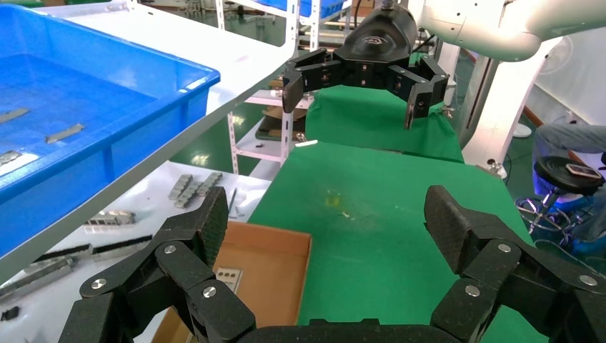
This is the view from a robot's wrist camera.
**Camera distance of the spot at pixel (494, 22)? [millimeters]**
Its depth is about 498 mm.

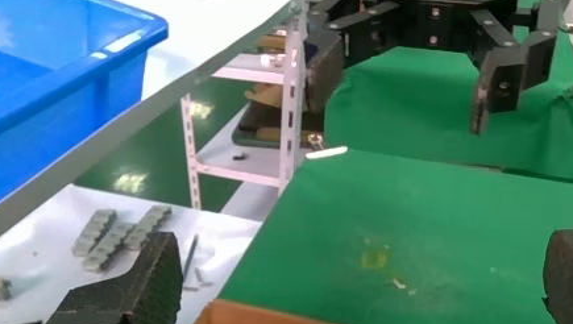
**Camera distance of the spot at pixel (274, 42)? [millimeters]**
Its depth is about 1772 mm.

